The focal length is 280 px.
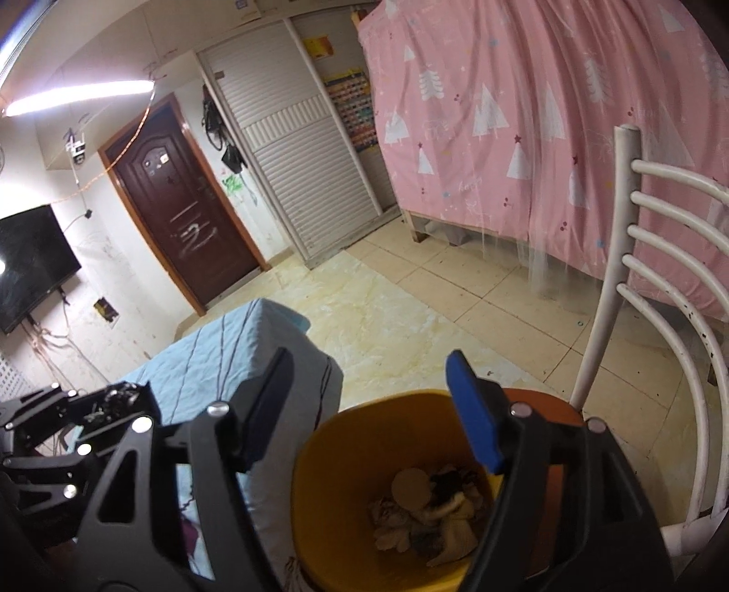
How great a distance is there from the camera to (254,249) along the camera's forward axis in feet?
8.219

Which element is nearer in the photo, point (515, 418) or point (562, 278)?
point (515, 418)

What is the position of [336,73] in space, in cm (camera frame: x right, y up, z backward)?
(-25.5, 168.7, -173.6)

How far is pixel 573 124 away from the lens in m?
0.595

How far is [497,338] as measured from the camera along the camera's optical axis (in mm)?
1029

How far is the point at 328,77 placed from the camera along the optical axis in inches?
67.80

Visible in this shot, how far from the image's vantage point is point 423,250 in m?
1.778

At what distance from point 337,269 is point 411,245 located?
0.556 metres

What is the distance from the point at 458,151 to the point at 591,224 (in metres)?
0.687

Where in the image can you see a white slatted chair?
(638,273)

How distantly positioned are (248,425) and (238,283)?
2.808 metres

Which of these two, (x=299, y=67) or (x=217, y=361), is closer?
(x=217, y=361)

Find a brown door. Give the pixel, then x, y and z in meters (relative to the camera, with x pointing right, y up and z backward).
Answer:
(182, 205), at (-1.742, 0.766, -2.123)

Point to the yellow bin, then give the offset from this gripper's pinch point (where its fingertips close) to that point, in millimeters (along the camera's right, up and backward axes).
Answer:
[319,464], offset (-58, -165, -140)

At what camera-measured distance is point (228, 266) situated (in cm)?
250.7

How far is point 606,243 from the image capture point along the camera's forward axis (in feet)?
2.207

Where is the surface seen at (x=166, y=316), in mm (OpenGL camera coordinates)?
(-2017, -296, -2259)

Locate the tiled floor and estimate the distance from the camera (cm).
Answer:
(410, 310), 138.2 cm

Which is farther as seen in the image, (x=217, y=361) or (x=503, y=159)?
(x=503, y=159)

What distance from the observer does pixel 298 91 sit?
1642mm

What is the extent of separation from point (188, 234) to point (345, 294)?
1.726 meters
